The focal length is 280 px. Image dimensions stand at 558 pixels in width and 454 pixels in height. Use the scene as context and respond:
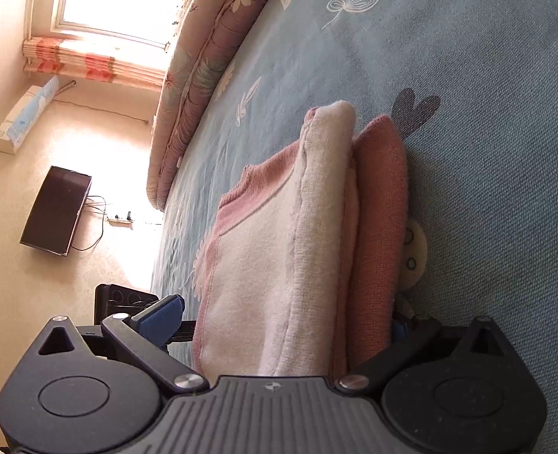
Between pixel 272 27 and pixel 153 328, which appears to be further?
pixel 272 27

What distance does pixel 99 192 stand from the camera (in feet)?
6.62

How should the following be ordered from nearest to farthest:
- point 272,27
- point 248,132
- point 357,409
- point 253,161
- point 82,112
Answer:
1. point 357,409
2. point 253,161
3. point 248,132
4. point 272,27
5. point 82,112

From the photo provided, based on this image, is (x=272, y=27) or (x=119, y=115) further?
(x=119, y=115)

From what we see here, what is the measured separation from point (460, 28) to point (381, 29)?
88 millimetres

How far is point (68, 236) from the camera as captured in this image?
1658 mm

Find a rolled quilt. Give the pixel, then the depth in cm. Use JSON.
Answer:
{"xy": [199, 65], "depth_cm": 88.8}

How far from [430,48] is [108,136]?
2.88m

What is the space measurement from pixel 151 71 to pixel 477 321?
2937 mm

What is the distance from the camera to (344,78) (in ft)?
0.72

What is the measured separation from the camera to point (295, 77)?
0.32 meters

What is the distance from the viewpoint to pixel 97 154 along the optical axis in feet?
7.05

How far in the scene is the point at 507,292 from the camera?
0.264 feet

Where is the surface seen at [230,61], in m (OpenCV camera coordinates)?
(-0.170, -0.588, 0.867)

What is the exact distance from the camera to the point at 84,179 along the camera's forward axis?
1897 mm

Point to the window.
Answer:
(124, 2)

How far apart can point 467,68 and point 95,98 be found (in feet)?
10.74

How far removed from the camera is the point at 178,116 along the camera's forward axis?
3.660ft

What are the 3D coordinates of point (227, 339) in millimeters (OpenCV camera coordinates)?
(-35, 77, 181)
